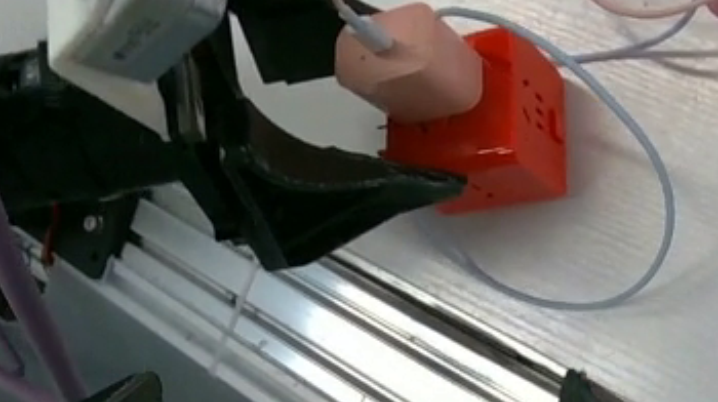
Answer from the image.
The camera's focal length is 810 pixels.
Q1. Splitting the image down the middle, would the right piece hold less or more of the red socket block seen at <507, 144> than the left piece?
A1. more

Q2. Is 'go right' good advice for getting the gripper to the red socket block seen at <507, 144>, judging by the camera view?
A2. yes

